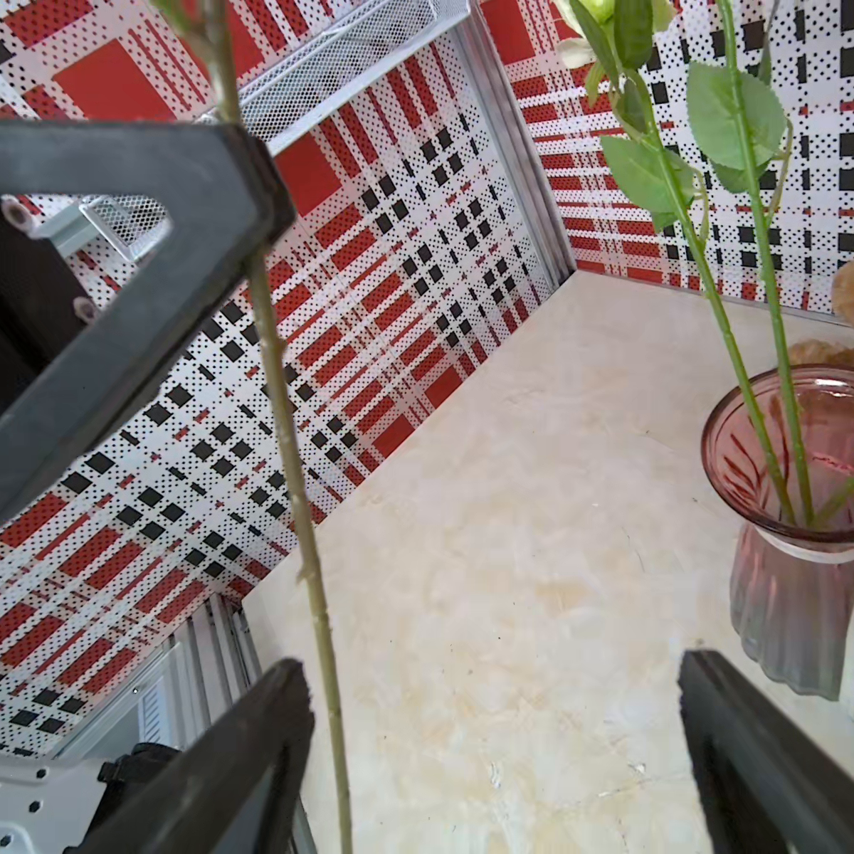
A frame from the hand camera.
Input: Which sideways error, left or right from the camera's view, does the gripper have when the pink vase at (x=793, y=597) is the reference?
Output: left
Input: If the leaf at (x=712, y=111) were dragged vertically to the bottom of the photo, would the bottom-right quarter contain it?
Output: yes
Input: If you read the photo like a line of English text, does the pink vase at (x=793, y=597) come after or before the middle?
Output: after
